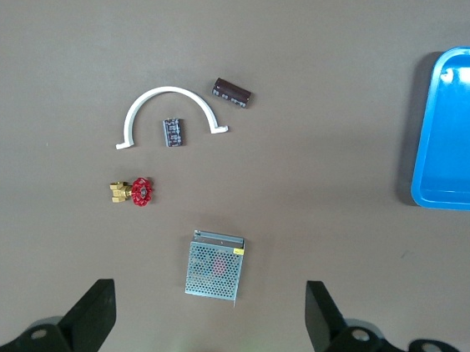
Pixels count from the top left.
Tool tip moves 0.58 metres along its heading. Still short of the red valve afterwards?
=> no
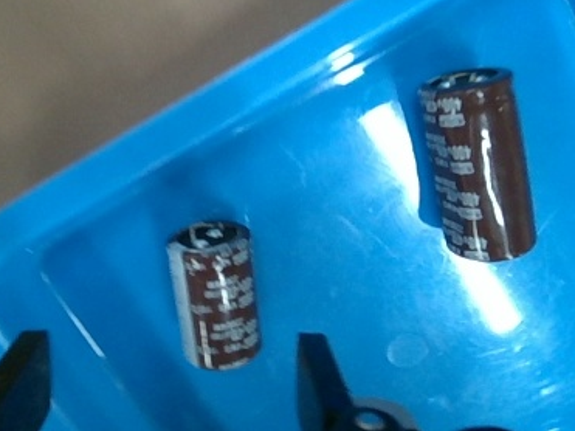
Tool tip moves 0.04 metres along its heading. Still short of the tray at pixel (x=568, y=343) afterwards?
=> yes
